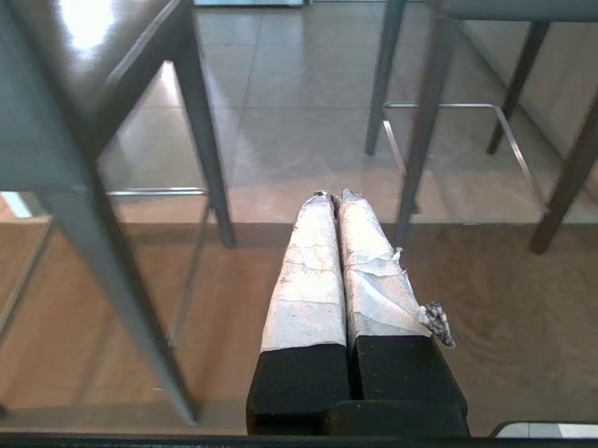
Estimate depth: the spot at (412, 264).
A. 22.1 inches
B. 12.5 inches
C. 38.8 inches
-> C
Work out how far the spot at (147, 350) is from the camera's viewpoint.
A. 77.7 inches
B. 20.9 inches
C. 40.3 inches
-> B
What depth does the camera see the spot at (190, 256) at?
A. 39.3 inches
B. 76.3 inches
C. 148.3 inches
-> A
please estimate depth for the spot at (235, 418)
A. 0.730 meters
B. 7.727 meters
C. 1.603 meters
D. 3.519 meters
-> A
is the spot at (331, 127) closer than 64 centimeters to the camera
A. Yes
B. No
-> B
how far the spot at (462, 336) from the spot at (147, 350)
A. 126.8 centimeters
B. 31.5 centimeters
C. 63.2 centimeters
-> C
